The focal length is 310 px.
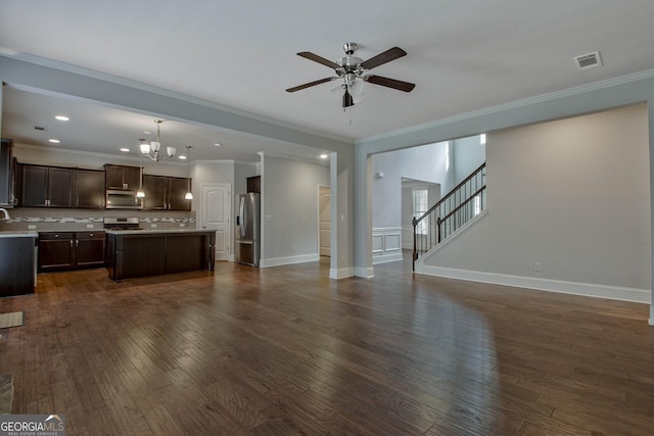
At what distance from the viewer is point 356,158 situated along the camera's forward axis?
628 cm

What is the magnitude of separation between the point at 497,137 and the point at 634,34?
2908 millimetres

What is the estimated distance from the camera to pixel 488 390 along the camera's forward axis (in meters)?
2.00

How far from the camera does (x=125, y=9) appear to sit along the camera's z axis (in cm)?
233

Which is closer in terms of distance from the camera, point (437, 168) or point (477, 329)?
point (477, 329)

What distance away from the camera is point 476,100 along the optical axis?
160 inches

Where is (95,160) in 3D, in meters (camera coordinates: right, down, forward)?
(-5.63, -1.39, 7.46)

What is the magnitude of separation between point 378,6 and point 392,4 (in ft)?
0.34

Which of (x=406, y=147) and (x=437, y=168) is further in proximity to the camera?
(x=437, y=168)

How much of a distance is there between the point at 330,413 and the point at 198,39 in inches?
122

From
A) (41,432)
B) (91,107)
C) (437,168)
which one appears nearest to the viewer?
(41,432)

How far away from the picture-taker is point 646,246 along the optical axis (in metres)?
4.15

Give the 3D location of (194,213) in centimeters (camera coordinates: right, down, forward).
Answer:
(-374, -12, 866)

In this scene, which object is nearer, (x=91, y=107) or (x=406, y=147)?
(x=91, y=107)

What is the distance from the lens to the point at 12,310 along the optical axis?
3736mm

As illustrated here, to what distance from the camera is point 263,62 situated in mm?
3113

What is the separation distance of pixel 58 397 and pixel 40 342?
49.8 inches

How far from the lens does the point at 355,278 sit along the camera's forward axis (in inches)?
234

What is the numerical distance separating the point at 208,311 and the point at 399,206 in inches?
233

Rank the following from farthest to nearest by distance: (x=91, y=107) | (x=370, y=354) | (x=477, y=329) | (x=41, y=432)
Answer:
(x=91, y=107), (x=477, y=329), (x=370, y=354), (x=41, y=432)

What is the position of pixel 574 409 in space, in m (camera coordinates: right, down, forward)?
(1.45, 1.13, 1.80)

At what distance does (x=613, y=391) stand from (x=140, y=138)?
292 inches

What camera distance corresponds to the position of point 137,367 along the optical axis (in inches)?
91.4
